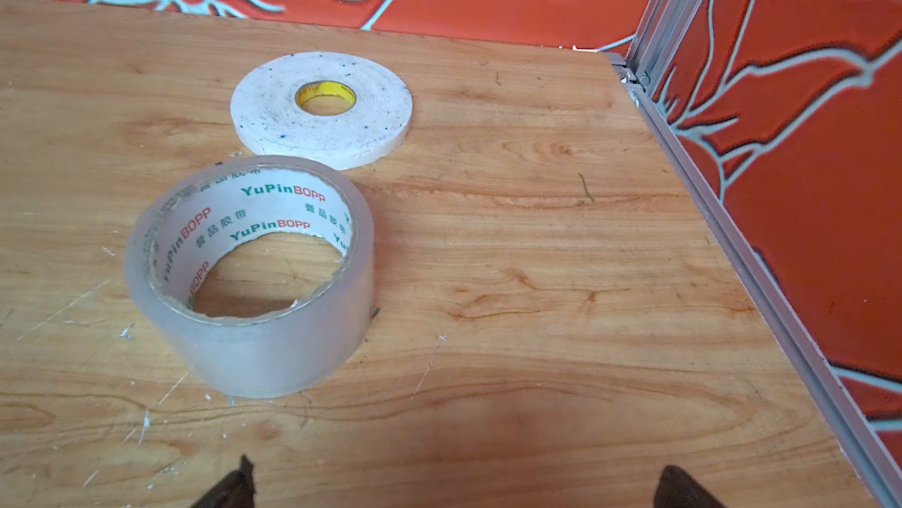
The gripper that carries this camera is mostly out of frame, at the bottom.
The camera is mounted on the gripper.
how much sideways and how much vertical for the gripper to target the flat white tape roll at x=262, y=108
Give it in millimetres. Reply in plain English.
The move is 137 mm left and 46 mm up.
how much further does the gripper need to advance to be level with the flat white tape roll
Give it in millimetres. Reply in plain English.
Around 236 mm forward.
